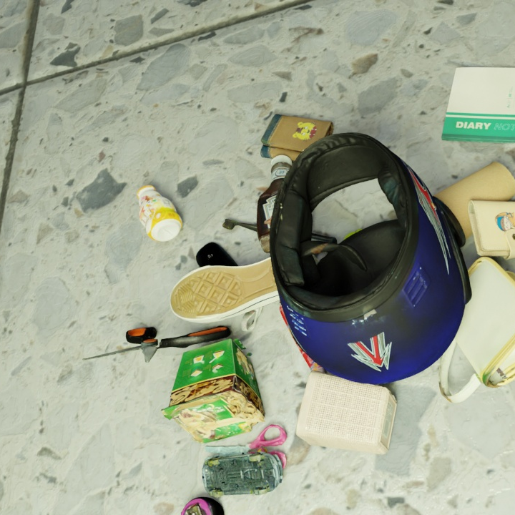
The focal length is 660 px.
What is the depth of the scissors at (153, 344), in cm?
97.9
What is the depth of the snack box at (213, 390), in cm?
95.1
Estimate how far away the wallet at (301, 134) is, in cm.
116.3
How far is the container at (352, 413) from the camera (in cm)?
88.6
